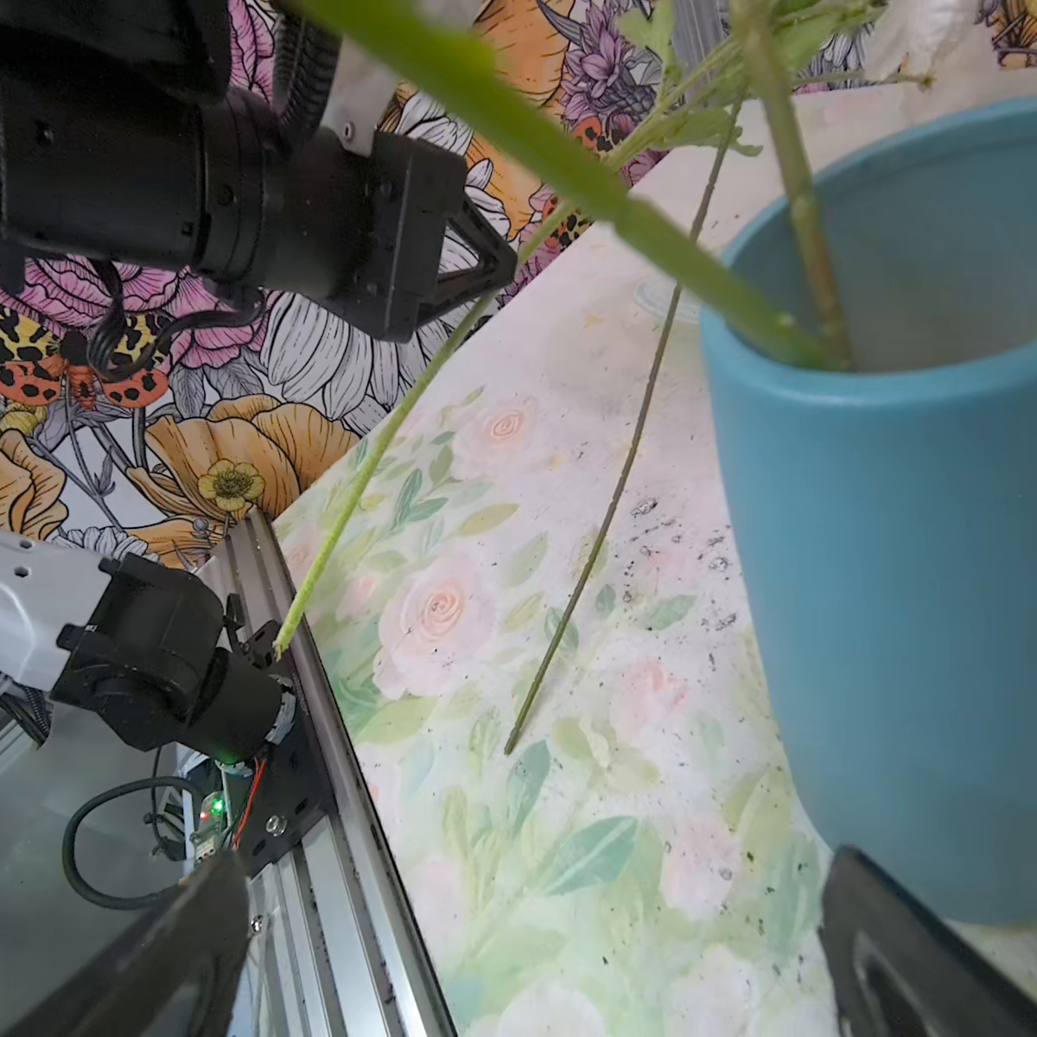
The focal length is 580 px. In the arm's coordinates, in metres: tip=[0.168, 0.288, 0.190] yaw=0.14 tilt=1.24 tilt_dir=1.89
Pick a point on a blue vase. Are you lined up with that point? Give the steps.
Blue vase: pixel (973, 499)
Spot straight below the gripper: (759, 1005)
Offset right in the picture: about 0.077 m
Offset up in the picture: about 0.032 m
Picture right, in the arm's axes = (cos(yaw), sin(yaw)) = (cos(0.14), sin(0.14)) = (0.990, 0.140)
Picture up, in the arm's axes = (-sin(yaw), cos(yaw)) = (-0.140, 0.990)
Move = offset right * picture right + offset up * picture up = 0.077 * (0.990, 0.140) + 0.032 * (-0.140, 0.990) = (0.072, 0.042) m
New position = tip + move = (0.168, 0.288) + (0.072, 0.042) = (0.240, 0.330) m
Length of the move = sqrt(0.072^2 + 0.042^2) = 0.083 m
Lined up (within 0.02 m)? 0.083 >= 0.02, so no
